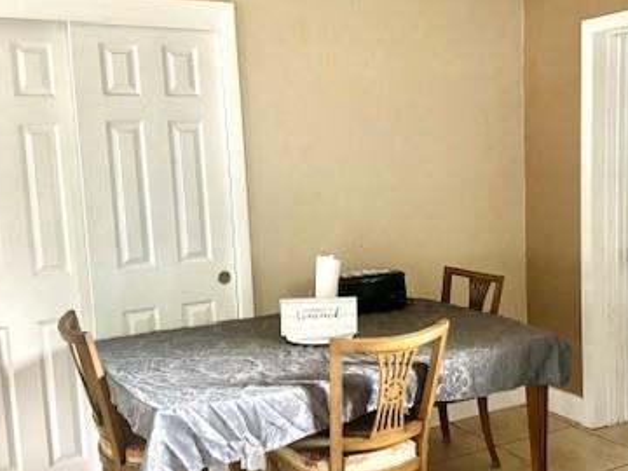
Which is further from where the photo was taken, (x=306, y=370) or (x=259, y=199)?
(x=259, y=199)

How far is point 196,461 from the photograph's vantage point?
2334mm

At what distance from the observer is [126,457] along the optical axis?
2670 millimetres

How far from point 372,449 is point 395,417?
4.9 inches

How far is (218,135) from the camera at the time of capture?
3.50m

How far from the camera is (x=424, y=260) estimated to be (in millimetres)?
3985

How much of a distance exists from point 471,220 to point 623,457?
4.56ft

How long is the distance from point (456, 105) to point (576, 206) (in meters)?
0.80

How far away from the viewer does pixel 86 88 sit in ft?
10.7

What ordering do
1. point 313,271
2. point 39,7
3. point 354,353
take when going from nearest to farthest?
point 354,353 < point 39,7 < point 313,271

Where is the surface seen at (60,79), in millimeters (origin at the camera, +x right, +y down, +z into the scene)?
(-994, -615, 3223)

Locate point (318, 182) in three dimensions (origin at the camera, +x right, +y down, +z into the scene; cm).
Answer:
(2, -25, 370)

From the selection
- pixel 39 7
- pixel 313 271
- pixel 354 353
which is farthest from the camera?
pixel 313 271

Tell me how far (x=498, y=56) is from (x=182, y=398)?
8.53ft

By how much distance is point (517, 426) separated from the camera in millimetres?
3983

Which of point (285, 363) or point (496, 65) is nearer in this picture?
point (285, 363)

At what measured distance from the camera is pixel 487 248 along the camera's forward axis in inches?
163

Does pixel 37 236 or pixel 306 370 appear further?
pixel 37 236

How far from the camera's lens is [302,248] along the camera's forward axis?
3.69 meters

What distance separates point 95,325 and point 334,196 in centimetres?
121

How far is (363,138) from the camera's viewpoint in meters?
3.80

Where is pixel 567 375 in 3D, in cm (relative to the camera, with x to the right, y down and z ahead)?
(99, 55, 297)

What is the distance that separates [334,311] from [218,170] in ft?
3.17
